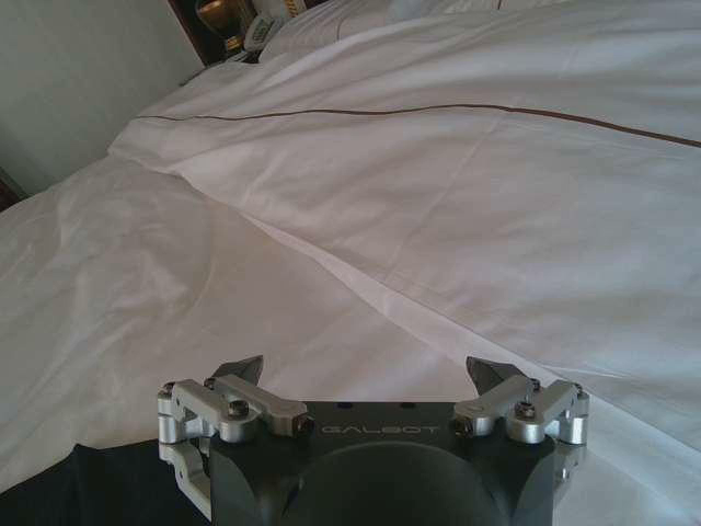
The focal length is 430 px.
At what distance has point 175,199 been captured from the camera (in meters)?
0.771

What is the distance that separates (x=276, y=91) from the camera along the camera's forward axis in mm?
705

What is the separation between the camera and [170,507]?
11.63 inches

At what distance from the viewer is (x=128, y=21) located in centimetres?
288.8

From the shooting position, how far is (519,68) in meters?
0.411

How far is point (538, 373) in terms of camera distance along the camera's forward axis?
0.239 m

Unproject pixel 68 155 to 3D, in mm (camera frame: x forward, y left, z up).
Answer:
(2920, 1905, 767)

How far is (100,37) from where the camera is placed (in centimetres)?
282.5

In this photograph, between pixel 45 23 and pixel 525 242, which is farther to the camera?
pixel 45 23

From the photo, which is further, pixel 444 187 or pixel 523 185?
pixel 444 187

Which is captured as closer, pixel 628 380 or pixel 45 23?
pixel 628 380

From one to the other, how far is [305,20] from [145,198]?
41.05 inches

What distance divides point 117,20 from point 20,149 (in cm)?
107.1

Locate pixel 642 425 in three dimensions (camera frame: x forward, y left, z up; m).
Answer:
(0.206, -0.143, -0.077)

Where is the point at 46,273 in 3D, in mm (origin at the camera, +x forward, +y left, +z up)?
(700, 492, -11)

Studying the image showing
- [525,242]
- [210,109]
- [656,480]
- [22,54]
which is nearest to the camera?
[656,480]

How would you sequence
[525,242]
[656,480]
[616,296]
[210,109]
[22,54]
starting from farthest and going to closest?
1. [22,54]
2. [210,109]
3. [525,242]
4. [616,296]
5. [656,480]

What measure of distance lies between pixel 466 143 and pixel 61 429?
18.12 inches

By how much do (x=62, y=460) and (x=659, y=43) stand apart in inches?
24.49

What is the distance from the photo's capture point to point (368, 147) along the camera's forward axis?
1.411ft

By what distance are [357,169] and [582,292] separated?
0.240 m

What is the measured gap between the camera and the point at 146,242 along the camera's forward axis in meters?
0.652

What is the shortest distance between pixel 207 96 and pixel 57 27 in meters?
2.596
